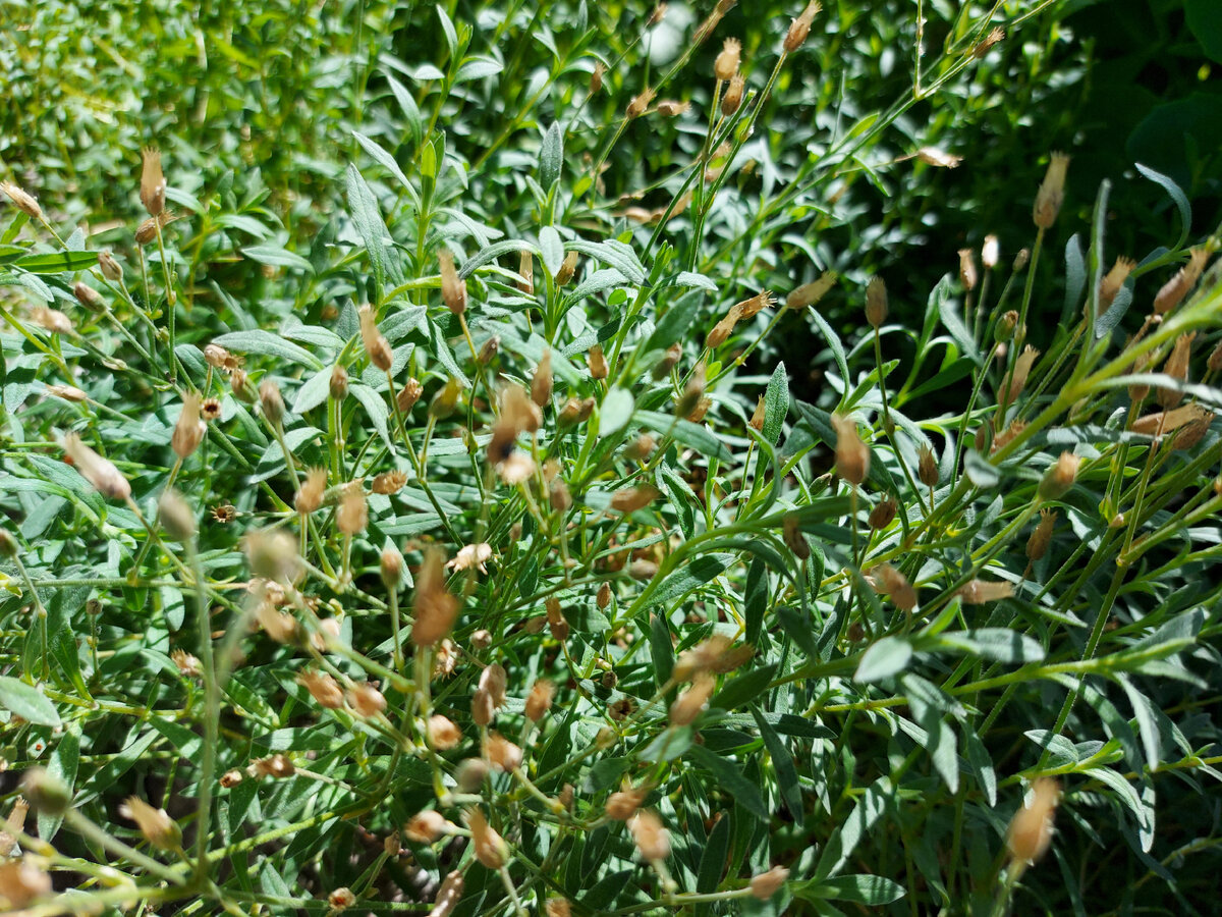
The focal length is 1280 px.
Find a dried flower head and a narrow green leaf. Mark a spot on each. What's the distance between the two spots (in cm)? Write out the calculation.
Dried flower head: pixel (433, 601), depth ≈ 15.8 cm
Narrow green leaf: pixel (776, 403), depth ≈ 24.0 cm
Gap across the image ≈ 6.0 cm
Depth gap = 24.0 − 15.8 = 8.2 cm
Straight-line distance = √(gap across the image² + depth gap²) = √(6.0² + 8.2²) = 10.2 cm
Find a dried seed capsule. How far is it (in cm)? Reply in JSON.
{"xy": [1034, 823], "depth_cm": 16.0}
